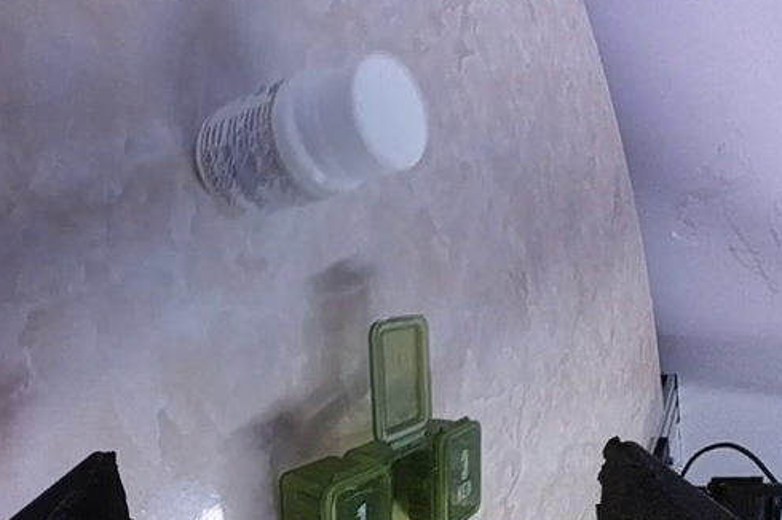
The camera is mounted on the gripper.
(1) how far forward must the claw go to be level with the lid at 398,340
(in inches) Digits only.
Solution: 3
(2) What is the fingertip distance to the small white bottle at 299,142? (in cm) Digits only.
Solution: 8
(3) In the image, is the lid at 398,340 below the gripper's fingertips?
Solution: no
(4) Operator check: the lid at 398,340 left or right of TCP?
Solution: right
